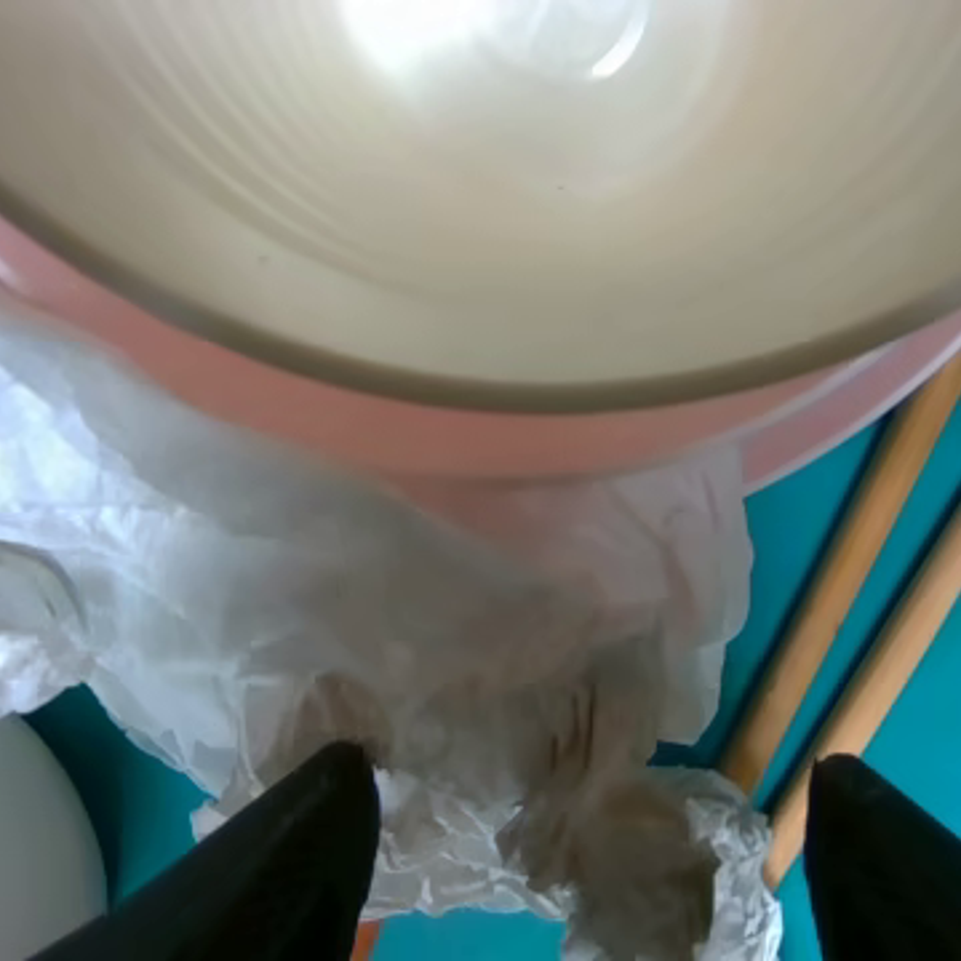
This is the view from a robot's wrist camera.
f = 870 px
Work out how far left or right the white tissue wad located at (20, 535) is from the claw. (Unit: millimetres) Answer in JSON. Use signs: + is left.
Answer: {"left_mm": 59}
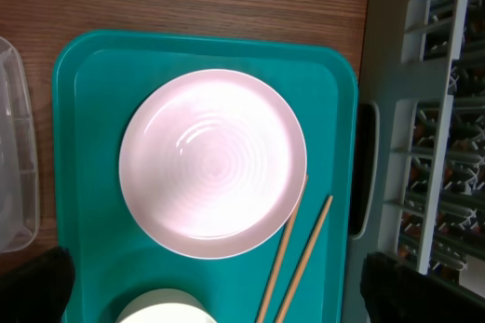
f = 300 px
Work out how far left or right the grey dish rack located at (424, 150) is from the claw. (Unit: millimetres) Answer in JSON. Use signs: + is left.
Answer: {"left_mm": -188}
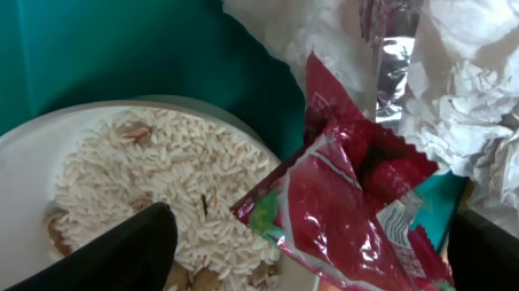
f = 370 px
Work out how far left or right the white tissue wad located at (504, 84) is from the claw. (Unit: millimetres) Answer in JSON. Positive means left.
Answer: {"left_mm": -56}
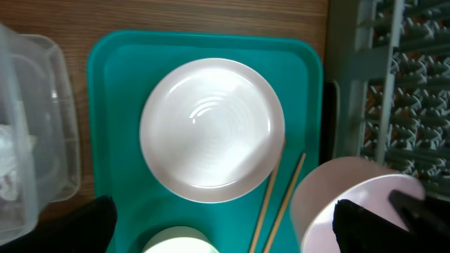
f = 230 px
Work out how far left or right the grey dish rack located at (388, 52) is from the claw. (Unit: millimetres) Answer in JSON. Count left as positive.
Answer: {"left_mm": -178}
